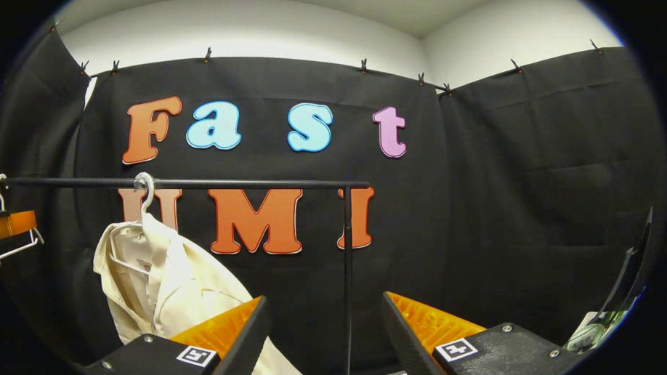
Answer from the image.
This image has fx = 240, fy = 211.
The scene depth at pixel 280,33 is 112 centimeters.
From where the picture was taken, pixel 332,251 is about 103 centimeters away.
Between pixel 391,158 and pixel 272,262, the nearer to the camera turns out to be pixel 272,262.
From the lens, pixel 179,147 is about 86 centimeters away.
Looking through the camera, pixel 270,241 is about 94 centimeters away.
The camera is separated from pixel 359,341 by 106 centimeters.
